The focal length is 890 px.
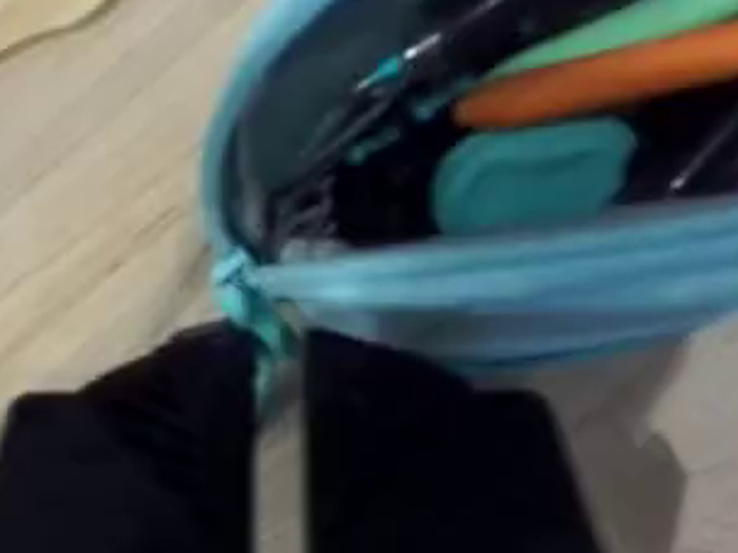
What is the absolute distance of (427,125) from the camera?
193 millimetres

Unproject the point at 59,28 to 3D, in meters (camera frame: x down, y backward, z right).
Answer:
(-0.068, -0.235, -0.084)

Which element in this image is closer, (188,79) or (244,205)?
(244,205)

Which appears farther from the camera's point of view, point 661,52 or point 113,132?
point 113,132

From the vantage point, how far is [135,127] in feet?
0.766

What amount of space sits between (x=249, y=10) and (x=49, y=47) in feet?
0.193

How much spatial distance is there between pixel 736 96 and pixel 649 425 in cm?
7.3

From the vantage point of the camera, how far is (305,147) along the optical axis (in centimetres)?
19.2

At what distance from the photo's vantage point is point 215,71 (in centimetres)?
22.8

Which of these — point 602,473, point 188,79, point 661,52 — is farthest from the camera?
point 188,79

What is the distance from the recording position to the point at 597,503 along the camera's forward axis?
209 mm

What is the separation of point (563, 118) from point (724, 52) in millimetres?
33

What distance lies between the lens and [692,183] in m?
0.192

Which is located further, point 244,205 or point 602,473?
point 602,473

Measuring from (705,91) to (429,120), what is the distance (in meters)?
0.056

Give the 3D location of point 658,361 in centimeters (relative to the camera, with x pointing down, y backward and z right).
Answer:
(1.9, -20.8, 6.4)

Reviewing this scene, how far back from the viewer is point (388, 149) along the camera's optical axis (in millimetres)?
193

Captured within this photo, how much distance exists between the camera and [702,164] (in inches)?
7.56

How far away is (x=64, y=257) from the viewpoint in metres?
0.236

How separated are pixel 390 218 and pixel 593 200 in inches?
1.66

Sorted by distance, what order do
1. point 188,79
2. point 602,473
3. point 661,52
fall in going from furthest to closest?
point 188,79 > point 602,473 > point 661,52

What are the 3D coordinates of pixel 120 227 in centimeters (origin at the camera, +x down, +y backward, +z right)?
(-1.3, -23.3, -6.7)

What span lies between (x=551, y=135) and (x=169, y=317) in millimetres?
107
